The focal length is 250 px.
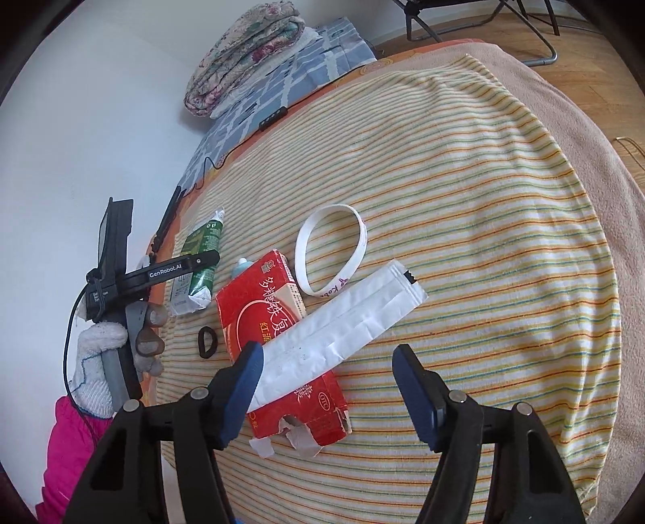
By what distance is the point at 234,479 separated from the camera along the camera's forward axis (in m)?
0.179

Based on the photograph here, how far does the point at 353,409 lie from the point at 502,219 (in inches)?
6.02

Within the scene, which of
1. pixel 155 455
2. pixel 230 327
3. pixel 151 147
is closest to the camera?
pixel 155 455

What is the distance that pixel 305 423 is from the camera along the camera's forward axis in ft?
0.449

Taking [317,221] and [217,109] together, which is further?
[217,109]

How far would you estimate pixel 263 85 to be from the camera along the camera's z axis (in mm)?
773

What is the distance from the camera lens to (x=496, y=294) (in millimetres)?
115

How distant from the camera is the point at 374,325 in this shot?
133 millimetres

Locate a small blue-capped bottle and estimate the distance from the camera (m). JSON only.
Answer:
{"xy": [242, 267], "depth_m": 0.228}

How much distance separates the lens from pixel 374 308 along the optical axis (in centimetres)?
13.6

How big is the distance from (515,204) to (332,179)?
0.159 m

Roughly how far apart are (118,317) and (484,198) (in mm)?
336

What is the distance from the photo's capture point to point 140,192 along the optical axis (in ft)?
2.678

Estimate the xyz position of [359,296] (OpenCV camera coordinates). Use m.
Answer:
(0.021, 0.009, 0.144)

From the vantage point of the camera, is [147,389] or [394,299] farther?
[147,389]

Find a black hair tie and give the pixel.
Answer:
(207, 342)

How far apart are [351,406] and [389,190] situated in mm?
156

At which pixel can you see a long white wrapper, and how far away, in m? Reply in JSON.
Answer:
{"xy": [347, 323], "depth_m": 0.139}

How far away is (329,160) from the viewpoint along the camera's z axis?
0.754ft

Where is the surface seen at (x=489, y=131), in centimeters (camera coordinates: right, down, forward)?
(13.3, -12.0, 13.9)

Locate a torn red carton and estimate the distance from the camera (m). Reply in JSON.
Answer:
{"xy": [251, 308], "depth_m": 0.191}

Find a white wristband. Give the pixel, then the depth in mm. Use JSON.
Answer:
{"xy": [333, 250], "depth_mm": 192}
